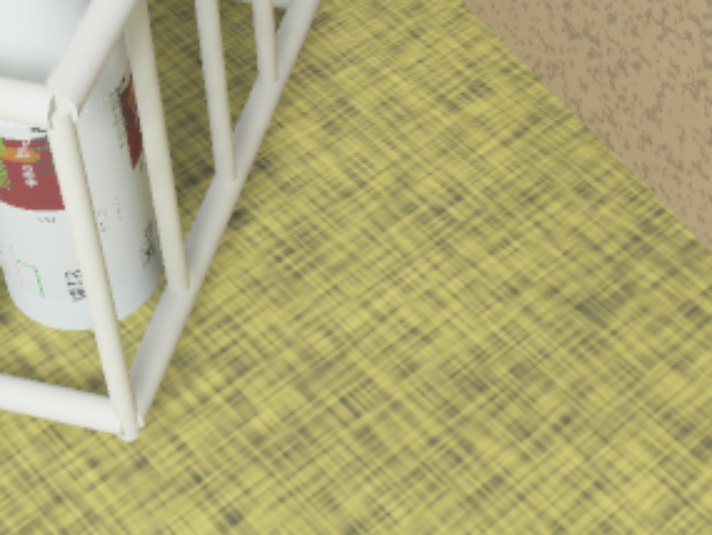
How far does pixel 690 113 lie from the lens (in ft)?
1.578

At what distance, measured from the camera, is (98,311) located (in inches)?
16.37

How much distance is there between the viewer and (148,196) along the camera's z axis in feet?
1.556

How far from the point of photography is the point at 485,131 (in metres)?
0.541

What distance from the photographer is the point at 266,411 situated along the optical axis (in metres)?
0.471

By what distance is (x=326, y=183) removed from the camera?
52.7cm

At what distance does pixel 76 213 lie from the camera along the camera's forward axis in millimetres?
385
